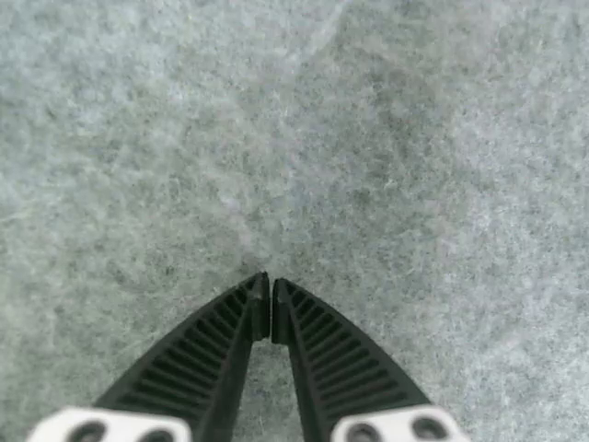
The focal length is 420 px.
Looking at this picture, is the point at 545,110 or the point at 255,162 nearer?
the point at 255,162

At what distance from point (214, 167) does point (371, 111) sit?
0.182 ft

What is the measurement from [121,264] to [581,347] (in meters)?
0.167

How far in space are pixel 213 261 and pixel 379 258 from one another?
5.5 centimetres

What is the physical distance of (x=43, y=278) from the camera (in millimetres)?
117

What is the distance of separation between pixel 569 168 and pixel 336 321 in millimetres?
119

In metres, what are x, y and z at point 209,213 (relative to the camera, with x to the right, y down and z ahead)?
(-0.024, -0.001, 0.127)

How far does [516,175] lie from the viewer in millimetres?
154

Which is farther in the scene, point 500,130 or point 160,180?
point 500,130

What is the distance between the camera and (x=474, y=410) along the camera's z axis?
0.146 m

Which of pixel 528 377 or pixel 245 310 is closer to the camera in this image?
pixel 245 310

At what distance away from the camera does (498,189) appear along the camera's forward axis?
15.2cm

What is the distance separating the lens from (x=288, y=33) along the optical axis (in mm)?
134

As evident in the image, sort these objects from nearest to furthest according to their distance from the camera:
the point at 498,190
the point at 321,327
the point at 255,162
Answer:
the point at 321,327 < the point at 255,162 < the point at 498,190

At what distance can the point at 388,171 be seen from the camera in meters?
0.142

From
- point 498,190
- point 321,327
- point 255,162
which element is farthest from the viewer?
point 498,190

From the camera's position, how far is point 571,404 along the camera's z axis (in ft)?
0.509

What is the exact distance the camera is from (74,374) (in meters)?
0.118

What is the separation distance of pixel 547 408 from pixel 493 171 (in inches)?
3.49

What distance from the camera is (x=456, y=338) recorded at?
146mm

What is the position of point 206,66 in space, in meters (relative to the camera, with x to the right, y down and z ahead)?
(-0.025, -0.045, 0.128)

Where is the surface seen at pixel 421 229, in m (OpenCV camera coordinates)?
(0.045, 0.005, 0.144)

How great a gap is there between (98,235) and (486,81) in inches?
5.51
